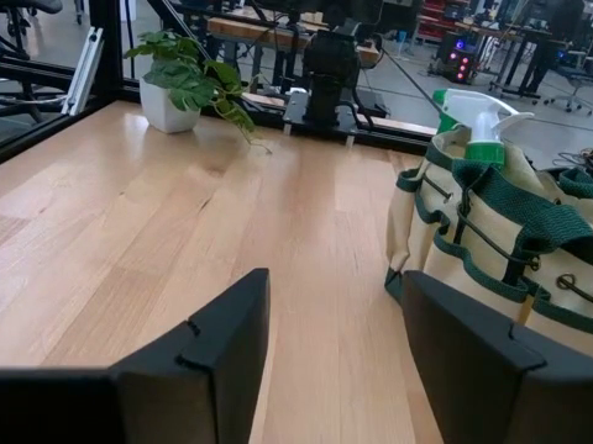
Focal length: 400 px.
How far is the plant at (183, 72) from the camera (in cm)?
51.9
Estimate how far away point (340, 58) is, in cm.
61.9
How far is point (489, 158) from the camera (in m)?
0.257
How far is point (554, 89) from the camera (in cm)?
453.9
